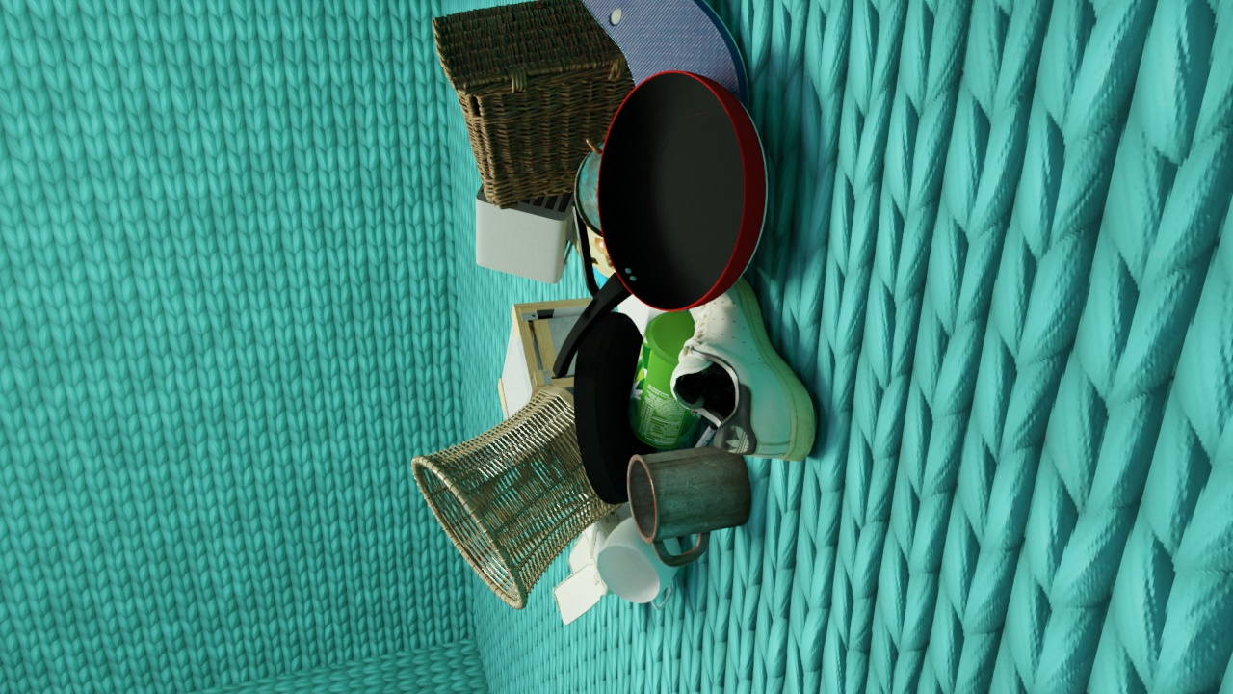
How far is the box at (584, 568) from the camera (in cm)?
125.0
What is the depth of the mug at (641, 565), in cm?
110.0
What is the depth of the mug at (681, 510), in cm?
91.3
